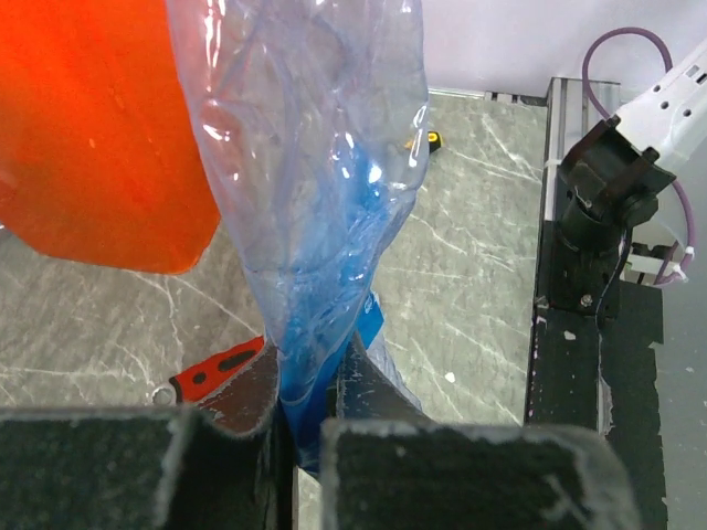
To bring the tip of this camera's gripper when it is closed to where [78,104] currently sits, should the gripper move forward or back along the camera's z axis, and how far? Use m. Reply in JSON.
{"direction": "forward", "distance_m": 0.194}

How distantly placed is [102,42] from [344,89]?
313mm

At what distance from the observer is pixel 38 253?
1.921 ft

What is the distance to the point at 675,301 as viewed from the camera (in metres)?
0.50

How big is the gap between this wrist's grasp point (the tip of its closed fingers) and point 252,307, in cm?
39.5

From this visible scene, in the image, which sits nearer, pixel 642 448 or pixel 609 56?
pixel 642 448

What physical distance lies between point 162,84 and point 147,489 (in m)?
0.46

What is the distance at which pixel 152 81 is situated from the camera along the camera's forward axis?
1.333 ft

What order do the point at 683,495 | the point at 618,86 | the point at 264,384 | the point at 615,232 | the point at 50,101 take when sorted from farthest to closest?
the point at 618,86, the point at 615,232, the point at 683,495, the point at 50,101, the point at 264,384

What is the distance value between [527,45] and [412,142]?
26.23 inches

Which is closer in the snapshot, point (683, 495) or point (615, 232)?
point (683, 495)

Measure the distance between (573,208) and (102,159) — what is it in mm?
454

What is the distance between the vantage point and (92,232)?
498mm

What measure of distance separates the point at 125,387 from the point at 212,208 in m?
0.22

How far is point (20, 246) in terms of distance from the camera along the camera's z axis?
592mm

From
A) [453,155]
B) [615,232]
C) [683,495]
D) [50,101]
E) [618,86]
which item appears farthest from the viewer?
[618,86]

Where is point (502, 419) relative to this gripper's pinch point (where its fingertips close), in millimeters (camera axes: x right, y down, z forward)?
(150, 127, 302)

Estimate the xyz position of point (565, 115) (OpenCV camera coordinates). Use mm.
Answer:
(293, -208, 665)

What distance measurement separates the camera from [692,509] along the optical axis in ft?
1.31

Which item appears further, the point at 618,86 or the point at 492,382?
the point at 618,86

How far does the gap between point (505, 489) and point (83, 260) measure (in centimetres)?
63.7

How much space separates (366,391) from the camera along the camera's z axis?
0.284 feet

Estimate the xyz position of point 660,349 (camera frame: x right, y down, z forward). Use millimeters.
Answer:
(305, 84, 476)

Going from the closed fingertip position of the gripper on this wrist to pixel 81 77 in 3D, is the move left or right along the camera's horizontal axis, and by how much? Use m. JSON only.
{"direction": "left", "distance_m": 0.184}

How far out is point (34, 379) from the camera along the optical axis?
0.49 m

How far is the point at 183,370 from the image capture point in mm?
492

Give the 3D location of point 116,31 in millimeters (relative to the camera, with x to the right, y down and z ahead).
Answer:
(-178, -175, 351)
